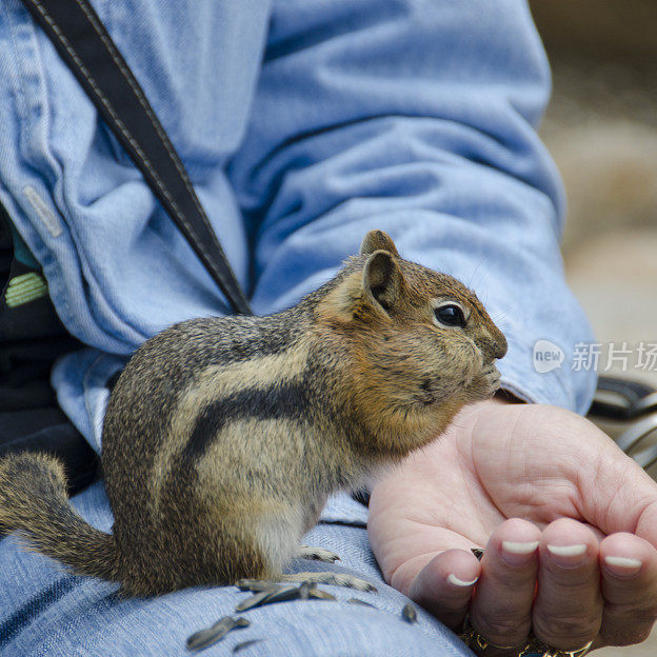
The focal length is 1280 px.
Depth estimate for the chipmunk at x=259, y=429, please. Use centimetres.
Approx. 32.9 cm.

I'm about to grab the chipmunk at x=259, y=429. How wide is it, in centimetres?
Approx. 7.8 cm.

